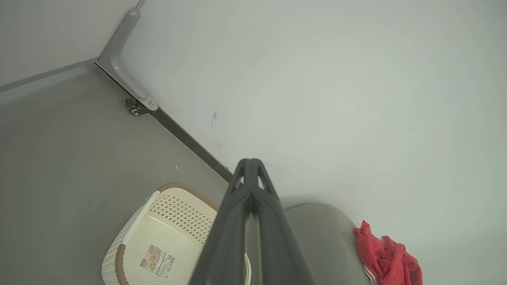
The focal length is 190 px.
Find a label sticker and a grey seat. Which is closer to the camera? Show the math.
Label sticker: pixel (157, 263), depth ≈ 46.5 cm
Grey seat: pixel (321, 225), depth ≈ 67.5 cm
Comparison: 46.5 < 67.5
Closer to the camera: label sticker
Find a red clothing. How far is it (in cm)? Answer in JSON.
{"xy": [393, 267], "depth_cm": 52.7}
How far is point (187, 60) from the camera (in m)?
0.56
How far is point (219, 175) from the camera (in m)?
0.80
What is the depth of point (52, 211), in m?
0.36
